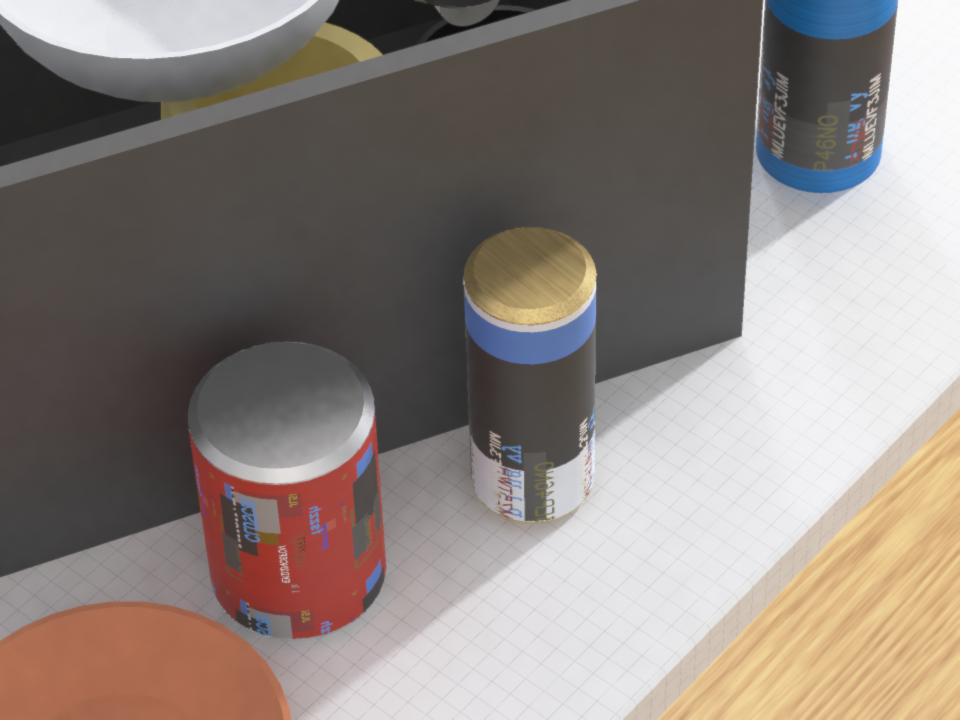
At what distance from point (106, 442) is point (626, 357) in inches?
9.48

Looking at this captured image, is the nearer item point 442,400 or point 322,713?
point 322,713

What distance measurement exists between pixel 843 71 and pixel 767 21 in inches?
1.64

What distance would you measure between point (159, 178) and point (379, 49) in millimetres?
356

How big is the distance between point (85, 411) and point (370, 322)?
0.124 metres

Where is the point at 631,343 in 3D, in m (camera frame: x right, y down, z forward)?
(0.067, -0.007, 1.329)

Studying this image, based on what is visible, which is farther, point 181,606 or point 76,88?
point 76,88

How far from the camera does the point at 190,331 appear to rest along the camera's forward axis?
1.213 m

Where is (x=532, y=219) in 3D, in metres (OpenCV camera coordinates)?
(0.022, -0.058, 1.246)

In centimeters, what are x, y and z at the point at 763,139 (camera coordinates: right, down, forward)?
(13.3, -10.4, 141.5)

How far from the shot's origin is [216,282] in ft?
3.933

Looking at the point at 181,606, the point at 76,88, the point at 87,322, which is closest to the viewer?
the point at 87,322

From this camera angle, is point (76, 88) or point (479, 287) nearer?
point (479, 287)

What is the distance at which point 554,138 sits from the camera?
1.216 m

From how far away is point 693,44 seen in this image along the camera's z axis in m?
1.209

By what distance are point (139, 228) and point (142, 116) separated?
30.4 centimetres

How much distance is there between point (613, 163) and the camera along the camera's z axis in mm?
1241

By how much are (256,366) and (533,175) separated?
13.8 cm

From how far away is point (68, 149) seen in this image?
1.131 metres

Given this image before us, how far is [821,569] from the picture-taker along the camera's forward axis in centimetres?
228.4

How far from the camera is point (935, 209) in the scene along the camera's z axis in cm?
140.7

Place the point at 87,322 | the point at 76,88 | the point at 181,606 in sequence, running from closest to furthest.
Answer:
the point at 87,322 < the point at 181,606 < the point at 76,88

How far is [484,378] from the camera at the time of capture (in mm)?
1225
